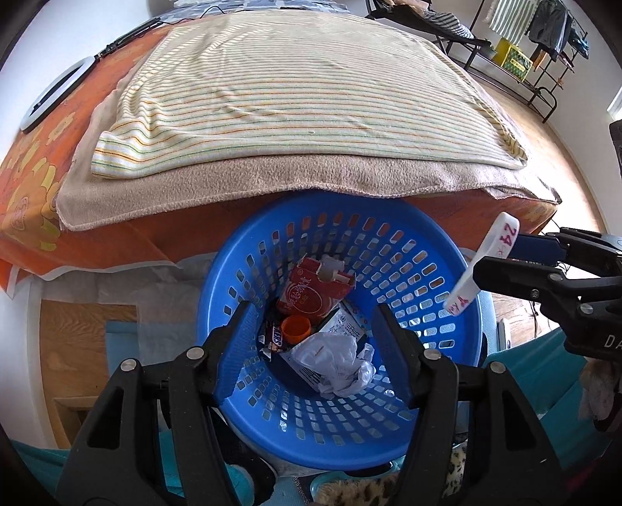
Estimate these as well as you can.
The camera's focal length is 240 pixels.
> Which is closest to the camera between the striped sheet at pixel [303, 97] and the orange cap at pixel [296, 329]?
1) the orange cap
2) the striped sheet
2
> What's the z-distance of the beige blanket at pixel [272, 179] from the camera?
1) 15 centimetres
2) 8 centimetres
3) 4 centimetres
1
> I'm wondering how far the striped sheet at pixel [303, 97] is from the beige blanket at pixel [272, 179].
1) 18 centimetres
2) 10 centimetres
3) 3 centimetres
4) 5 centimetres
2
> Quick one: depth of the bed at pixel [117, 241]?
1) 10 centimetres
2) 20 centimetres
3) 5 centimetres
2
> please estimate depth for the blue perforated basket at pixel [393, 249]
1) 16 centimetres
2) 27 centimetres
2
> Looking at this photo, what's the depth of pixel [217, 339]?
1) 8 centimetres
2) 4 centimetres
1
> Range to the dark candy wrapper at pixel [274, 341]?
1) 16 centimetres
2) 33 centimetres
2
